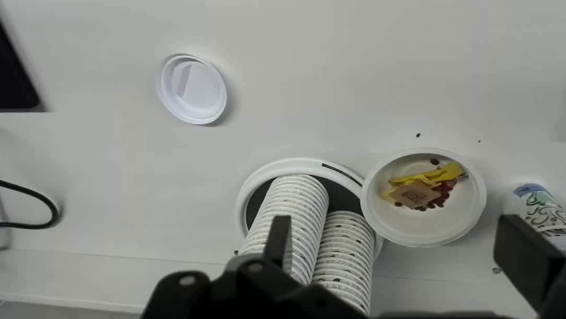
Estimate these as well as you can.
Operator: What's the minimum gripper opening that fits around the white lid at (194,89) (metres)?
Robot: It measures about 0.093 metres.
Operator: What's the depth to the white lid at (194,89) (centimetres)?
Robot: Estimated at 50.8 centimetres.
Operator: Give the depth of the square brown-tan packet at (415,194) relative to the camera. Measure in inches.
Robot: The square brown-tan packet at (415,194) sits about 20.3 inches away.
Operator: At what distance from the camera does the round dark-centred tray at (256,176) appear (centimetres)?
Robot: Somewhere near 54.0 centimetres.
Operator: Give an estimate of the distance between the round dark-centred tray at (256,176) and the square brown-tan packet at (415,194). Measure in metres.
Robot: Around 0.222 metres, point to point.
